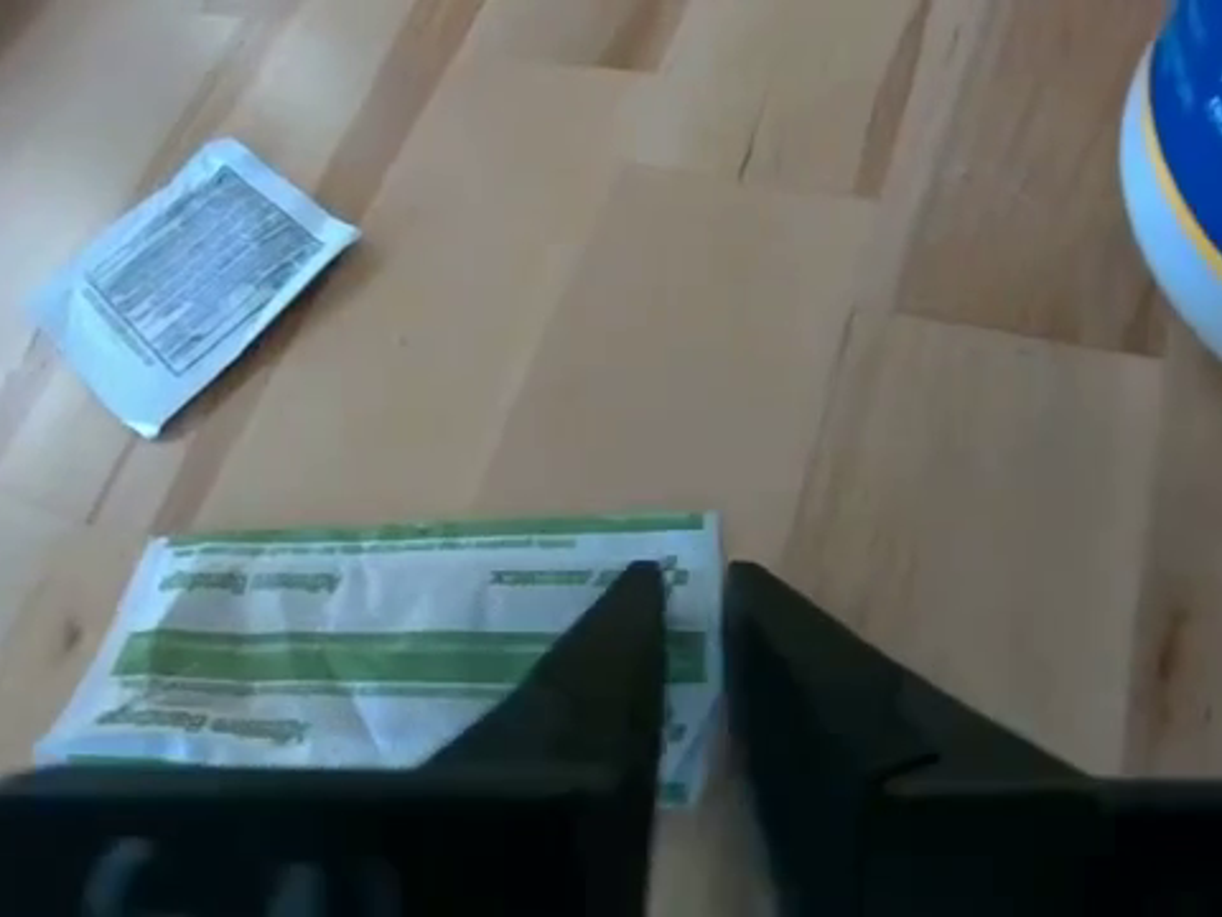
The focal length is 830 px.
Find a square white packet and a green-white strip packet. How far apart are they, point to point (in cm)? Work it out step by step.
Square white packet: at (194, 276), depth ≈ 16.0 cm
Green-white strip packet: at (385, 635), depth ≈ 12.0 cm
Difference across the image ≈ 7.9 cm
Depth difference = 16.0 - 12.0 = 4.0 cm
Total distance = sqrt(difference across the image^2 + depth difference^2) = sqrt(7.9^2 + 4.0^2) = 8.9 cm
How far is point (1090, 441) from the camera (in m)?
0.118
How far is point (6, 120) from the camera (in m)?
0.195
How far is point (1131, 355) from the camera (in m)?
0.123
